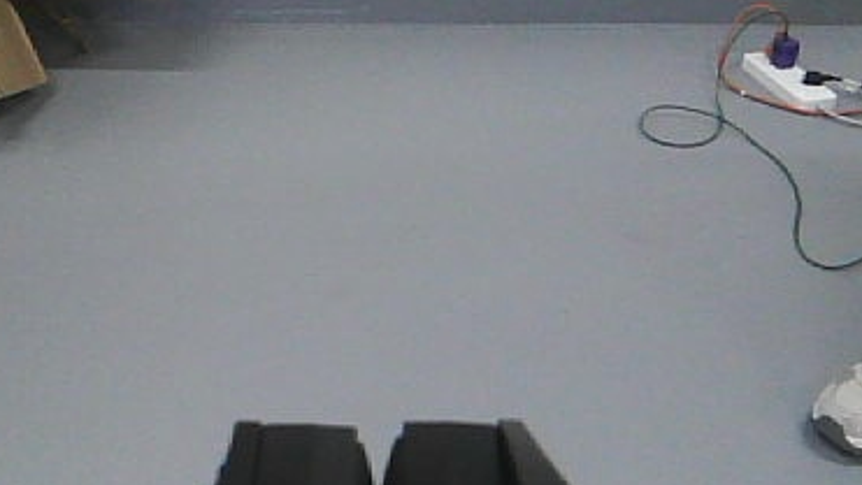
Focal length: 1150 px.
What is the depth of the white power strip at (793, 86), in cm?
227.8
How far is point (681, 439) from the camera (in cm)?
143.3
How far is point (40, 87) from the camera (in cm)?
221.4
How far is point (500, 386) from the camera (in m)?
1.507
